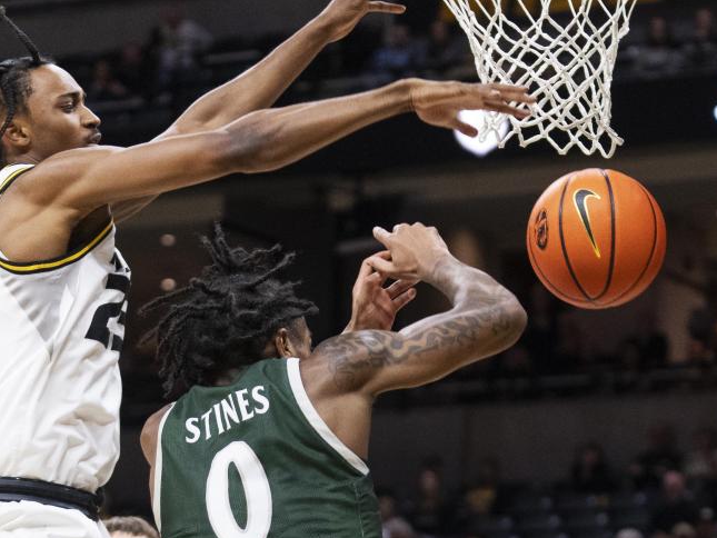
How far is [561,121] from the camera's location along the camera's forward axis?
5.43 meters

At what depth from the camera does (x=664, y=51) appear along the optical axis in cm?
1388

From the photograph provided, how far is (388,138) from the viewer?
1489 cm

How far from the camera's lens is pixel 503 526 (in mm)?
13553

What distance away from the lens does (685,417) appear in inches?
588

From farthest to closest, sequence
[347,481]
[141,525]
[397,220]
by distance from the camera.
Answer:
[397,220], [141,525], [347,481]

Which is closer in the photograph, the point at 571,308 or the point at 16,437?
the point at 16,437

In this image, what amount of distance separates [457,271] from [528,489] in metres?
10.9

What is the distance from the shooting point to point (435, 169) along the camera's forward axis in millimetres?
15273

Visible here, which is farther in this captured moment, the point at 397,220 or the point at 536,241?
the point at 397,220

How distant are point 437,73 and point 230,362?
1066cm

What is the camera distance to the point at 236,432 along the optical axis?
3600 millimetres

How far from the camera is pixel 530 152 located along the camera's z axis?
571 inches

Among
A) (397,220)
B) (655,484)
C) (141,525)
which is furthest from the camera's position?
(397,220)

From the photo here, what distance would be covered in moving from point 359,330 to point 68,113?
809mm

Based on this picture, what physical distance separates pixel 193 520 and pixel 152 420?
322 mm

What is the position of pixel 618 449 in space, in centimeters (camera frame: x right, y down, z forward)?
(227, 157, 1522)

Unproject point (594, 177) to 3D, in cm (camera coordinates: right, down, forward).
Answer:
(75, -29, 557)

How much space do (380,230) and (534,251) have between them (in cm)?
163

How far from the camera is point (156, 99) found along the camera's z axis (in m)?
15.9

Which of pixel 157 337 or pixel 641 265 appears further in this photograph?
pixel 641 265

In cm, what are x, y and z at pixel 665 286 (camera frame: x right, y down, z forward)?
(316, 18, 1796)

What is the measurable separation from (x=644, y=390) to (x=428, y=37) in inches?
143
